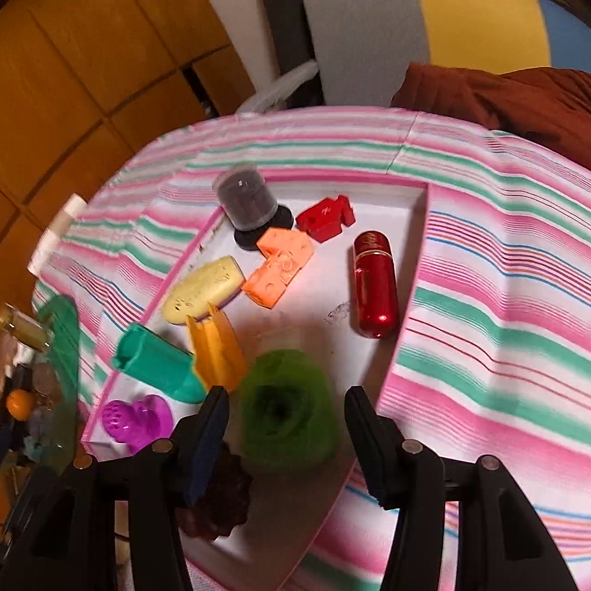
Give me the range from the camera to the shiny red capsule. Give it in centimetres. ~15.7 centimeters
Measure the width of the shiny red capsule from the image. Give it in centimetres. ~2.4 centimeters
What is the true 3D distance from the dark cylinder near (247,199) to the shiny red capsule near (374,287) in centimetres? ~12.4 centimeters
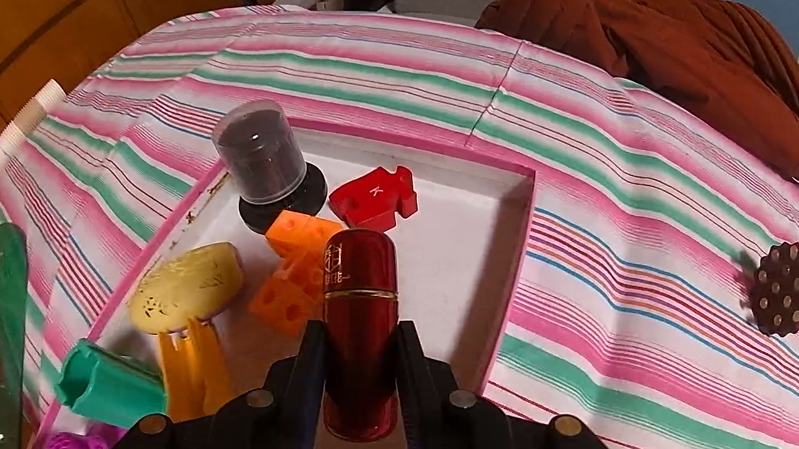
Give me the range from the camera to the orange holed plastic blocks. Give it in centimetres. ~16.4 centimeters
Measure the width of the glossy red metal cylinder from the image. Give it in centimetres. ~2.0 centimeters
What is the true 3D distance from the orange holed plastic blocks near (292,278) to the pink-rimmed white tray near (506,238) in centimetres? ~11.4 centimeters
